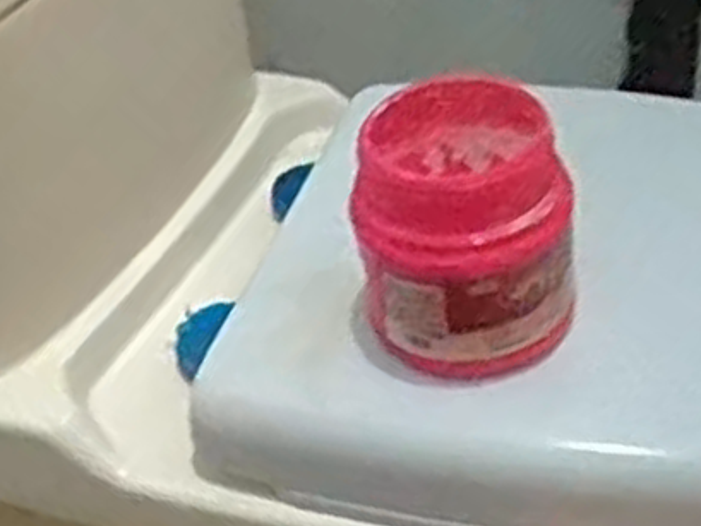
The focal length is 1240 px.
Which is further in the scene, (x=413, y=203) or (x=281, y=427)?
(x=281, y=427)

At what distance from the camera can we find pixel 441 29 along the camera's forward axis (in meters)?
1.490

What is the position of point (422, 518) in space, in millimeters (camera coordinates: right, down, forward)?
(34, 119, 573)

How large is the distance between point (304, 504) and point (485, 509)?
9.0cm

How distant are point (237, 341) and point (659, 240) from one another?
36.3 centimetres

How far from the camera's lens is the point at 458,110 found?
0.569 m

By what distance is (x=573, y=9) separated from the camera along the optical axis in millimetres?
1330

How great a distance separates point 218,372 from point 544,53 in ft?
3.003

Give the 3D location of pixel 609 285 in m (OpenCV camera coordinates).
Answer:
(0.189, 0.017, 0.902)

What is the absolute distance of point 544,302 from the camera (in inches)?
21.68

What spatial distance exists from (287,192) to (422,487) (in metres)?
0.274

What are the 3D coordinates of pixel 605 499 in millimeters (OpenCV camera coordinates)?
(114, 105, 545)

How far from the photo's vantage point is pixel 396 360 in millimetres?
595

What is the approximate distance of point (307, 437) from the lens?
1.953 feet

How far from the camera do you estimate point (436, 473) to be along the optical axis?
1.862 ft

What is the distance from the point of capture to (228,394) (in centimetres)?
60.7

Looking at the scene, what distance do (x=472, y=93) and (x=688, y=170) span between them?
29.7 cm

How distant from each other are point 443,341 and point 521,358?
0.142ft

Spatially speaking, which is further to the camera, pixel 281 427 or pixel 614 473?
pixel 281 427

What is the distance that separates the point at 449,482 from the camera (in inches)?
22.25
